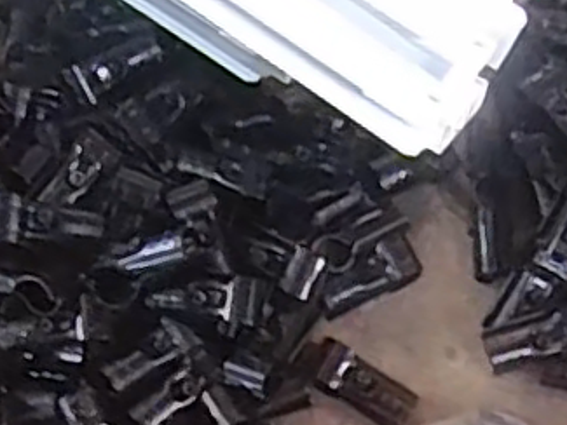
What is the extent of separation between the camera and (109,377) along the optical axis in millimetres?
699

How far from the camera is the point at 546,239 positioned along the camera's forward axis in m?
0.754

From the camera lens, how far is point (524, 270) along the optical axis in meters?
0.760

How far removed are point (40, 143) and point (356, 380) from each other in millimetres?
292

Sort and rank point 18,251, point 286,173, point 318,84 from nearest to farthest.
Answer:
point 318,84 → point 18,251 → point 286,173

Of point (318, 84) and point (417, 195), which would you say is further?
point (417, 195)

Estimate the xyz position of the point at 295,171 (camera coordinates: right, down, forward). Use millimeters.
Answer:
(9, -31, 794)

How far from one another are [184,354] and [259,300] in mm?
65

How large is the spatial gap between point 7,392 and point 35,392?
0.068ft

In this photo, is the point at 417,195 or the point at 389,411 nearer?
the point at 389,411

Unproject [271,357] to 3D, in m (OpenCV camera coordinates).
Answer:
(-0.009, 0.102, 0.707)

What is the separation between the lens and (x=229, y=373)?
69.5 centimetres

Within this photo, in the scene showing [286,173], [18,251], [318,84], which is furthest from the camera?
[286,173]

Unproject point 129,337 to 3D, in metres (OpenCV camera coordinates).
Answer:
(-0.107, 0.087, 0.708)

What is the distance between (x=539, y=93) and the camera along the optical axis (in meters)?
0.792

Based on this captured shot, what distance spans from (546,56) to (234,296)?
0.331 m

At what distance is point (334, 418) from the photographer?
74.3 centimetres

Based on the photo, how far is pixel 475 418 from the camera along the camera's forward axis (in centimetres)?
72.3

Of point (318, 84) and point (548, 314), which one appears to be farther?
point (548, 314)

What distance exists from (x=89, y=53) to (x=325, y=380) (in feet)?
1.037

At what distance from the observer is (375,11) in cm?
67.6

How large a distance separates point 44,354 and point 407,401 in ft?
0.862

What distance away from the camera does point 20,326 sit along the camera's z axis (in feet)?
2.364
